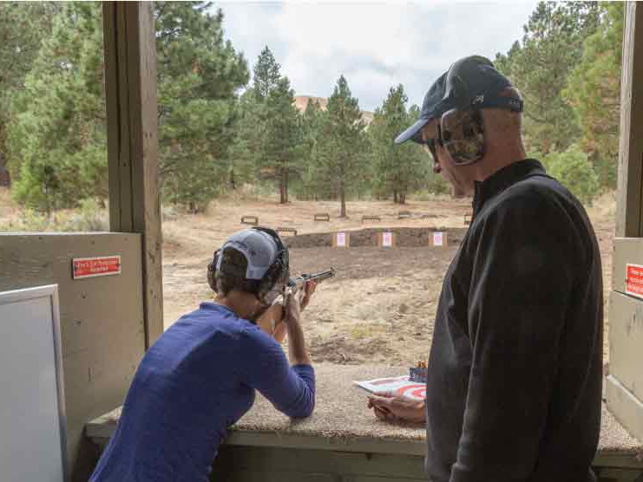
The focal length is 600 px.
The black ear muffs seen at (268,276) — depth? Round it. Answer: 5 ft.
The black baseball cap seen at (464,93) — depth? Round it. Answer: 3 ft.
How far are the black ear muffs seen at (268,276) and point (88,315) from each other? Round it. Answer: 2 ft.
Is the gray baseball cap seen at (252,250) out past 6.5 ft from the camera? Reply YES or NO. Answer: NO.
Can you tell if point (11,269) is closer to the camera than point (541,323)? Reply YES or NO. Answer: NO.
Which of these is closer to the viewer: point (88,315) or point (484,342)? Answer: Point (484,342).
